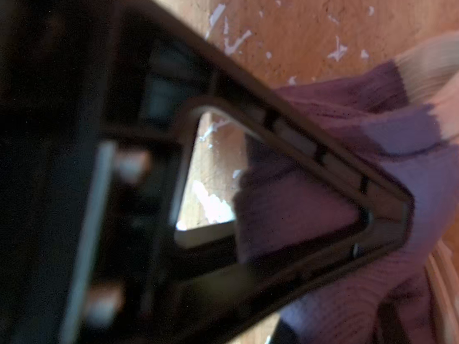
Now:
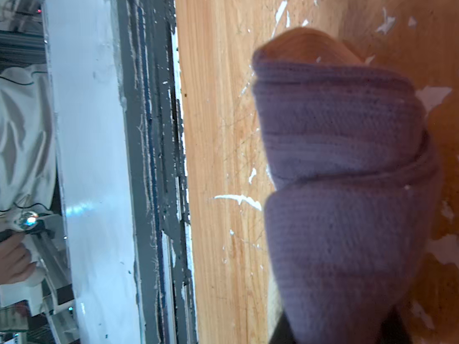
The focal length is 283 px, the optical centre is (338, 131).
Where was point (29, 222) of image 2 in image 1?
out of view
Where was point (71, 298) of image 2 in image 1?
out of view
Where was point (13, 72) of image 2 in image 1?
out of view
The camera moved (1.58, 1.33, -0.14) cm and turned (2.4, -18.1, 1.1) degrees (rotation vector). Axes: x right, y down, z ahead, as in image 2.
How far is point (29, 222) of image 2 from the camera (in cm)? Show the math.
Match in image 1: out of view, so can't triangulate
Estimated depth ≈ 69.1 cm
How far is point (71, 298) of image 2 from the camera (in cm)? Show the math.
Match in image 1: out of view, so can't triangulate
Estimated depth ≈ 55.1 cm
